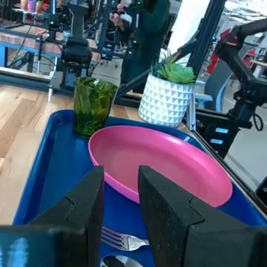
Does the TCP fall short of the cup located at <94, 105> after 0.3 m along its heading? yes
Give the horizontal offset in the image from the fingertips to the cup located at <94, 105>. Report lengths in m. Tell me briefly. Looks like 0.026 m left.
